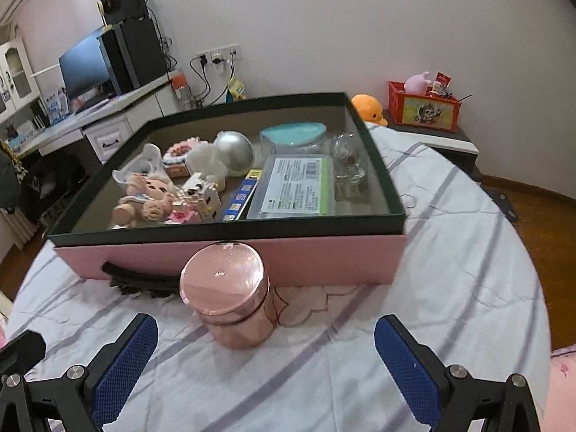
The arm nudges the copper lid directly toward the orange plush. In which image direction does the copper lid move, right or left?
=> Right.
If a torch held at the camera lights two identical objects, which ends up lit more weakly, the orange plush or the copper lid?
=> The orange plush.
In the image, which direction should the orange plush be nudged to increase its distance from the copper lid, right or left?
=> Right.
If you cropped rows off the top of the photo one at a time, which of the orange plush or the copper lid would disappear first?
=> The orange plush.
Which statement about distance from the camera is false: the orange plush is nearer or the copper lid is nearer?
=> The orange plush is nearer.
